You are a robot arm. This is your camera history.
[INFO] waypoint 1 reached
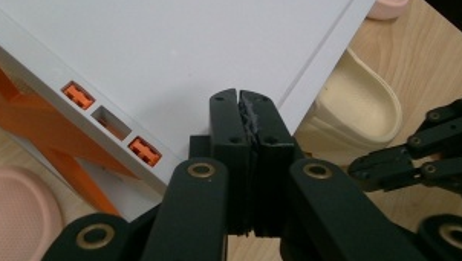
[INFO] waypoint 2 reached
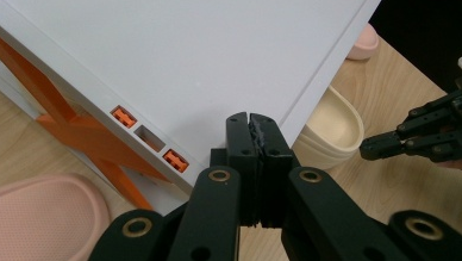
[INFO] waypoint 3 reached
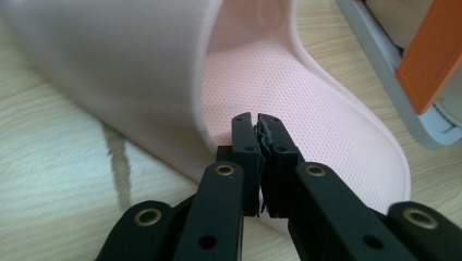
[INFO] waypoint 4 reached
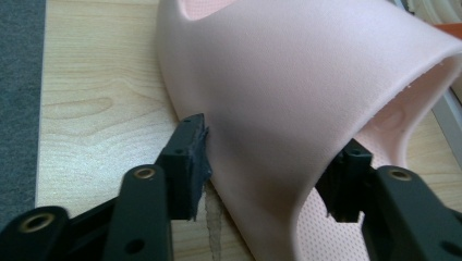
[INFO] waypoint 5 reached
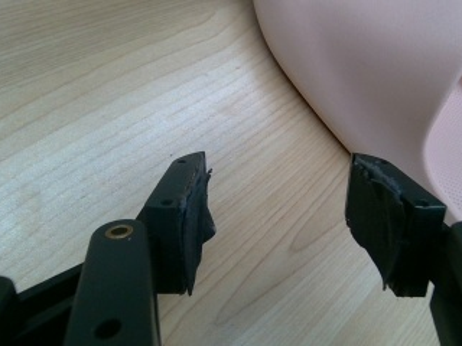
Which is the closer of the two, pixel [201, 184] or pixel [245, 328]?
pixel [201, 184]

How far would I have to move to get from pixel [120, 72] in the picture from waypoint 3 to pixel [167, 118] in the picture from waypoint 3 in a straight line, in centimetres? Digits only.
2.7

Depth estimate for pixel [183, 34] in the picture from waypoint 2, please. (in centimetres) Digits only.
14.2

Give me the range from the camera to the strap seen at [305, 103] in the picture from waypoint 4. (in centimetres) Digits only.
7.2

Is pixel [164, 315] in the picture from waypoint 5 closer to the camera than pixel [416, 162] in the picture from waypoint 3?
Yes

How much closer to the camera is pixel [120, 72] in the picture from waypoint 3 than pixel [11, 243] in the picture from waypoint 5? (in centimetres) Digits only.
2.6

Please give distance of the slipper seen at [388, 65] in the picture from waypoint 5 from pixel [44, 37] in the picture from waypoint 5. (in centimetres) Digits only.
15.8

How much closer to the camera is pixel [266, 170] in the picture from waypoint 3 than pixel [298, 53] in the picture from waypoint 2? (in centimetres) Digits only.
8.3

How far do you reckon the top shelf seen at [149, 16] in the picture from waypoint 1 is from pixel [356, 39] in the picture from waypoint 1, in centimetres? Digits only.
35.0

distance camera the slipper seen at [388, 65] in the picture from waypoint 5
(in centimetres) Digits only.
14.3

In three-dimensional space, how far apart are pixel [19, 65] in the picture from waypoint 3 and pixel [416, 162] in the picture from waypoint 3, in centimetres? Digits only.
26.7

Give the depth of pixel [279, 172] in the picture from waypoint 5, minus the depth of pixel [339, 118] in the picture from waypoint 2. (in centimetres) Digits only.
-15.6

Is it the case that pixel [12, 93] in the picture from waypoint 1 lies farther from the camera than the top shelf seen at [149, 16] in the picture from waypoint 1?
Yes

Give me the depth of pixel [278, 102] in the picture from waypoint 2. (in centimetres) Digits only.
14.7

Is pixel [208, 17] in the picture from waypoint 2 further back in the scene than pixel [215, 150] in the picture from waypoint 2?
Yes

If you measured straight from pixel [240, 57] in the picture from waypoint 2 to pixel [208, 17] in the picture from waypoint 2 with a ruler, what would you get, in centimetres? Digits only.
3.1

